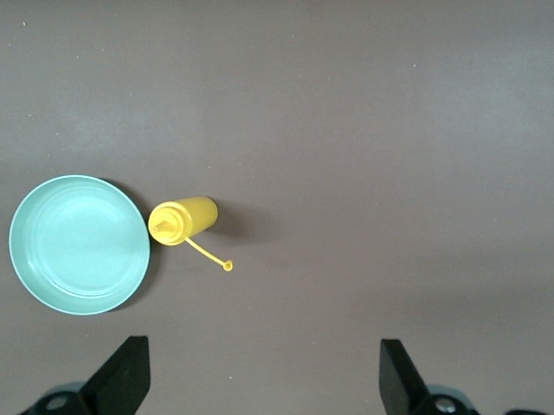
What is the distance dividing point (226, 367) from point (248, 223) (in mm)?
219

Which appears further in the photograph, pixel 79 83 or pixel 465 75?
pixel 79 83

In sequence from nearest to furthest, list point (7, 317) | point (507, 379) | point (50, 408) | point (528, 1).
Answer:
point (50, 408) → point (528, 1) → point (507, 379) → point (7, 317)

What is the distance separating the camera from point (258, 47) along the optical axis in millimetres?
541

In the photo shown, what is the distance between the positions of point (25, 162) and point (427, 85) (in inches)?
22.81

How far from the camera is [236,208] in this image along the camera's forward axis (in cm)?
56.4

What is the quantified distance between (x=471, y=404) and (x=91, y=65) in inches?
28.94

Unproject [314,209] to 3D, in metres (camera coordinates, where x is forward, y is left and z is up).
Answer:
(0.557, -0.053, -0.002)

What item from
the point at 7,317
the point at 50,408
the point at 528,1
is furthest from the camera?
the point at 7,317

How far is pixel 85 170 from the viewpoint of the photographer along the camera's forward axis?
1.883 ft

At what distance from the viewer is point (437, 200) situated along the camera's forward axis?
54.4 centimetres

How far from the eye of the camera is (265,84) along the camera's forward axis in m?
0.545

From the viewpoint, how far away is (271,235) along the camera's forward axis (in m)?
0.565

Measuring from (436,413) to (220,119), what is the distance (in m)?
0.502

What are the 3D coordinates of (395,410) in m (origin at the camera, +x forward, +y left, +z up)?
(0.124, -0.038, -0.065)

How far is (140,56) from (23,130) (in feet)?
0.655

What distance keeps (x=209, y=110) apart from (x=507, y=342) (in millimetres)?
542

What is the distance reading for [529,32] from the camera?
516mm

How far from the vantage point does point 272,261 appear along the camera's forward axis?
1.863 ft

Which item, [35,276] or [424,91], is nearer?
[424,91]

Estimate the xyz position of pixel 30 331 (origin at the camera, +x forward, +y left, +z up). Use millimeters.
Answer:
(602, 369, -185)

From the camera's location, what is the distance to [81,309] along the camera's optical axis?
571 mm

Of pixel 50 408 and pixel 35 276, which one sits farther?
pixel 35 276
